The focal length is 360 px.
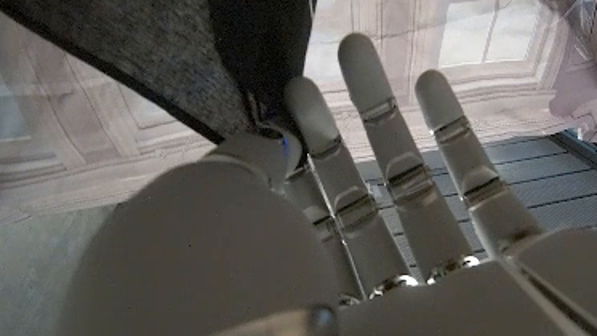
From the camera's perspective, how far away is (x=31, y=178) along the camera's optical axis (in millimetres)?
706

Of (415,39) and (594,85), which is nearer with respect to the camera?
(415,39)

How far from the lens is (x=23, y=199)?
28.77 inches

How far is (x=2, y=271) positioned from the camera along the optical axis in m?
1.194

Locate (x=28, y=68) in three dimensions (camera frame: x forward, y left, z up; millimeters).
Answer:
(635, 409, 138)

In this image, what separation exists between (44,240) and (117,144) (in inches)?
37.73

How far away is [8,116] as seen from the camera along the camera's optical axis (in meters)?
0.670

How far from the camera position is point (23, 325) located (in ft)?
4.016

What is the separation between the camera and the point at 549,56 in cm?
64.3

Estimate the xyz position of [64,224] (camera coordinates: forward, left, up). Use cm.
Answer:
(154.3, 89.9, -21.4)

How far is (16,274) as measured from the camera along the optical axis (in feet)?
4.094

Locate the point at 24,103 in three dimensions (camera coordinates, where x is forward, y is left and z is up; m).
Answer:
(0.657, 0.431, 0.091)

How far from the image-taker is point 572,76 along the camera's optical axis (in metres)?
0.668

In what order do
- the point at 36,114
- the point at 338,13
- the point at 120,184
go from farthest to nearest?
the point at 120,184 → the point at 36,114 → the point at 338,13

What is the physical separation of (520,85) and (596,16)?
223mm

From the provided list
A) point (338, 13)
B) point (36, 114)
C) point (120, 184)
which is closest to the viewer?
point (338, 13)

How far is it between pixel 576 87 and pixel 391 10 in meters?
0.445

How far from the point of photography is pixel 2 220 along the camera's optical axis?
76.0 cm

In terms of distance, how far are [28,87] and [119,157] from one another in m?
0.154

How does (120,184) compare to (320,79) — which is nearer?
(320,79)

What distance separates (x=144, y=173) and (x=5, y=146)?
20.8 centimetres

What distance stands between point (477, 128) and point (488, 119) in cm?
2.9
